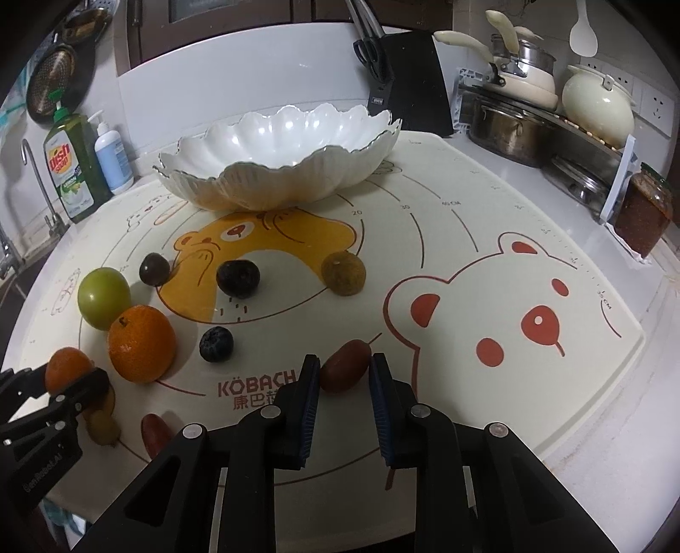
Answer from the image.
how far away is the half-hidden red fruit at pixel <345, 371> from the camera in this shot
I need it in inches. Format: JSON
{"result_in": 4.6}
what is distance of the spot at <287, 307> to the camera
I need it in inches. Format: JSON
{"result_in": 6.4}
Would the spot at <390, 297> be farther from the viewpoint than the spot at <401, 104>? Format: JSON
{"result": false}
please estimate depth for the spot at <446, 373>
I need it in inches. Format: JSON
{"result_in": 5.1}
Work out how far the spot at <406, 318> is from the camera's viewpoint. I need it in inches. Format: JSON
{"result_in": 6.1}
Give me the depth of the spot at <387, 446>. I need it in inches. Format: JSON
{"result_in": 2.6}
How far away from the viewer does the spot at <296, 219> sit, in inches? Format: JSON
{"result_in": 9.1}
